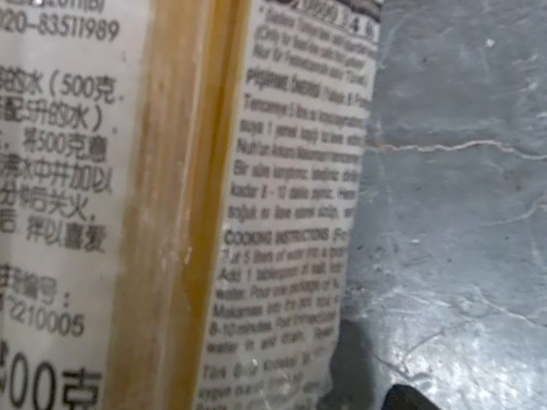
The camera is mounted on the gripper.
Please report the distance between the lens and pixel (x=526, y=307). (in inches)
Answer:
5 in or so.
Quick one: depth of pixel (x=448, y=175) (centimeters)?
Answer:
I'd say 11 cm.
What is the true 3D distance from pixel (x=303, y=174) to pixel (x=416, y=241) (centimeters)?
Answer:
Looks like 4 cm.
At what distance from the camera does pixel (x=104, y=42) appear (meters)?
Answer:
Roughly 0.06 m.
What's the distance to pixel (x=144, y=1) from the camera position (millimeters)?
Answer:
Maybe 58 mm.
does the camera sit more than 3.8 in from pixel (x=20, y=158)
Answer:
no
